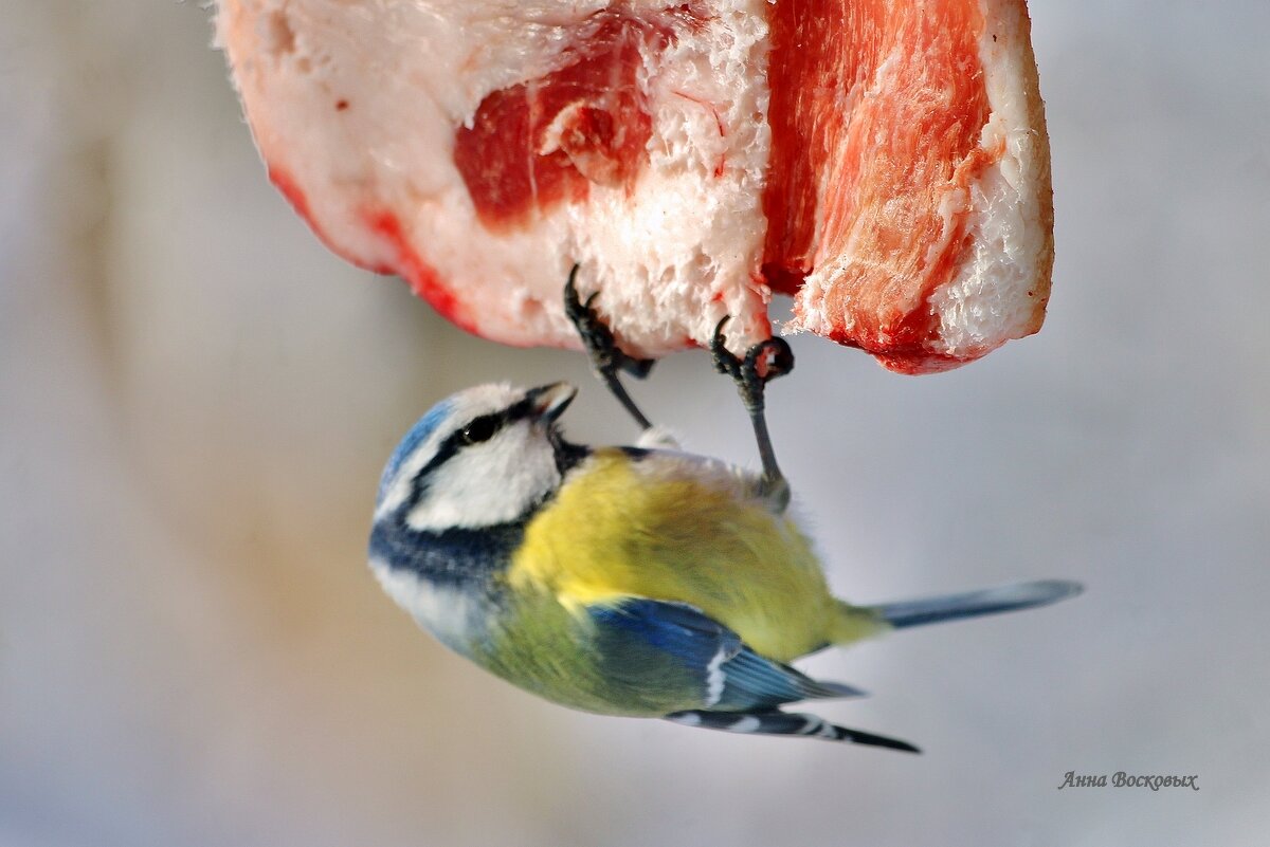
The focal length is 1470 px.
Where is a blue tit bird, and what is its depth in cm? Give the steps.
Pixel: (623, 571)
Edge pixels: (380, 495), (1075, 591)
Span in pixels = √((1075 - 380)² + (591 - 495)²) = 702 px
Real span ≈ 10.7 cm
Distance = focal length · real span / span in pixels = 1470 · 10.7 / 702 = 22.4 cm
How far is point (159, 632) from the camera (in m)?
0.25
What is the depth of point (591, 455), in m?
0.23
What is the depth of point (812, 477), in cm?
24.5
